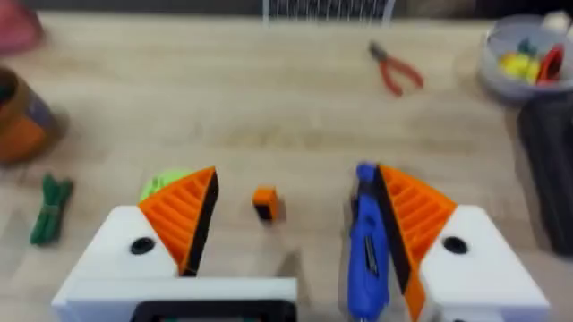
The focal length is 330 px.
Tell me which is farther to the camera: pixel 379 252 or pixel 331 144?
pixel 331 144

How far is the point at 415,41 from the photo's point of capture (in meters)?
0.62

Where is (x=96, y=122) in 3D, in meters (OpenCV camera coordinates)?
(-0.326, -0.057, 0.548)

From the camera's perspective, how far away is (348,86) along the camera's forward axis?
22.41 inches

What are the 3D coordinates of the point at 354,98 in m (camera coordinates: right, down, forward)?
(0.109, -0.097, 0.554)

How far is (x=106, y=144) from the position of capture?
52.5 cm

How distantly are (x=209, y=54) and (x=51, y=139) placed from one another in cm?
30.2

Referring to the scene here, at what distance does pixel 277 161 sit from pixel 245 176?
0.171 feet

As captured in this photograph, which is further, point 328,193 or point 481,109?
point 481,109

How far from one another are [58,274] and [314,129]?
1.335 feet

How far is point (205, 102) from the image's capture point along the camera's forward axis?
22.10 inches

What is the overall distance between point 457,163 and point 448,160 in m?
0.01

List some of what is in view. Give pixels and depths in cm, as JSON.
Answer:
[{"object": "screwdriver", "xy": [366, 250], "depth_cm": 38.5}]

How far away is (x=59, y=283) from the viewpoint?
422 mm

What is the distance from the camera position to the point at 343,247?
0.43 m

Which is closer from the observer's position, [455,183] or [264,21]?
[455,183]

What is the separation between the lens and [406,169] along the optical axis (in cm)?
48.2

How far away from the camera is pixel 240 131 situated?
528 mm
